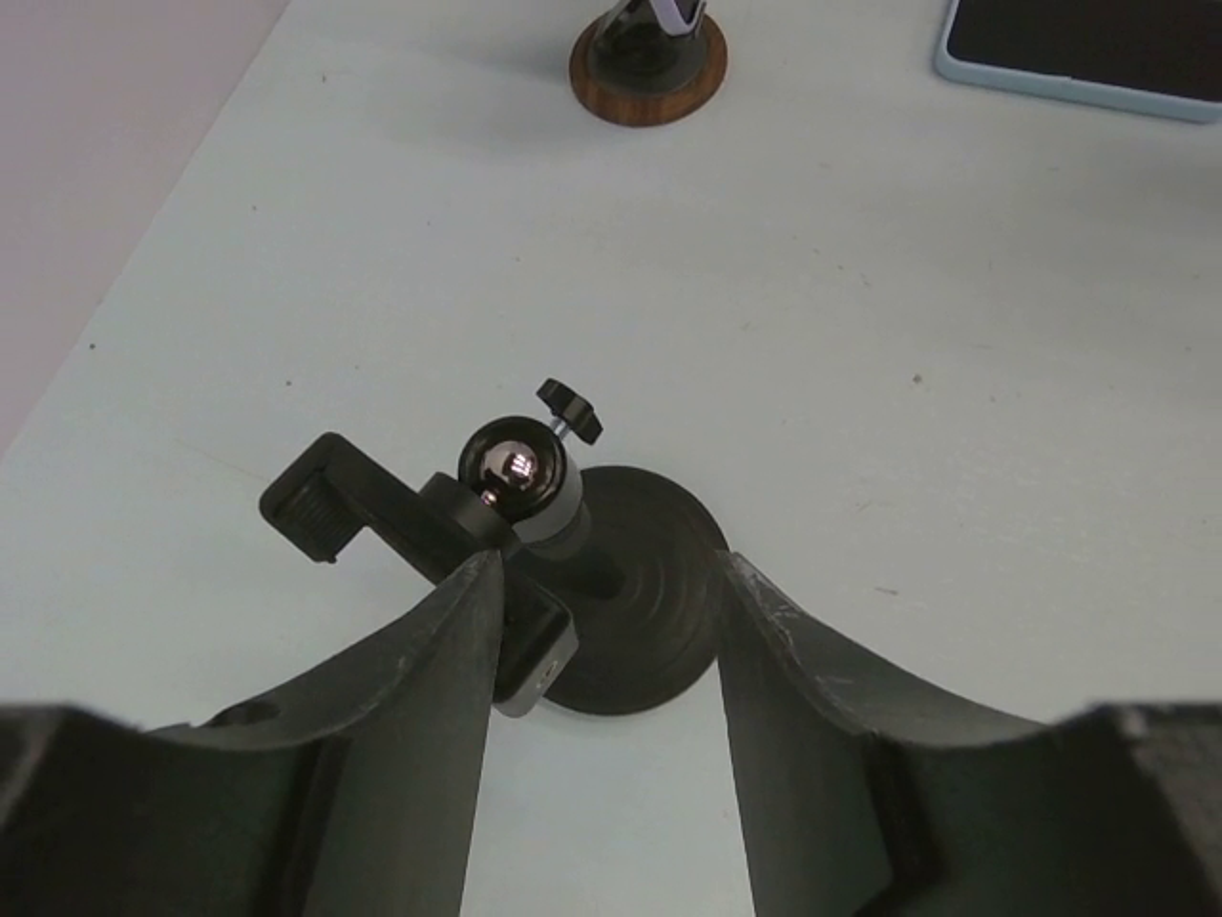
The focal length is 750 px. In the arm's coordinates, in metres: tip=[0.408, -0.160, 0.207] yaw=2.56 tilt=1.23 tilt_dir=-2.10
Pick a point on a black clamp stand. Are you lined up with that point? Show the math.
Black clamp stand: at (608, 549)
Where the gripper would land if lowered straight down: (676, 647)
Offset right in the picture ≈ -0.029 m
Offset up in the picture ≈ 0.043 m
Picture right, in the arm's axes = (cos(yaw), sin(yaw)) = (cos(2.56), sin(2.56)) = (-0.836, 0.549)
Picture up, in the arm's axes = (-sin(yaw), cos(yaw)) = (-0.549, -0.836)
Move = offset right · picture right + offset up · picture up = -0.029 · (-0.836, 0.549) + 0.043 · (-0.549, -0.836) = (0.001, -0.052) m
Target = tip + move = (0.408, -0.160) + (0.001, -0.052) = (0.409, -0.212) m
Length of the move = √(0.001² + (-0.052)²) = 0.052 m
Lined up (within 0.02 m)? 0.052 ≥ 0.02, so no
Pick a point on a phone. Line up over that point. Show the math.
Phone: at (1135, 56)
Where the gripper would land if lowered straight down: (676, 647)
Offset right in the picture ≈ 0.251 m
Offset up in the picture ≈ 0.299 m
Picture right, in the arm's axes = (cos(yaw), sin(yaw)) = (cos(2.56), sin(2.56)) = (-0.836, 0.549)
Picture up, in the arm's axes = (-sin(yaw), cos(yaw)) = (-0.549, -0.836)
Move = offset right · picture right + offset up · picture up = 0.251 · (-0.836, 0.549) + 0.299 · (-0.549, -0.836) = (-0.374, -0.112) m
Target = tip + move = (0.408, -0.160) + (-0.374, -0.112) = (0.034, -0.272) m
Length of the move = √((-0.374)² + (-0.112)²) = 0.390 m
Already lined up (within 0.02 m)? 0.390 ≥ 0.02, so no
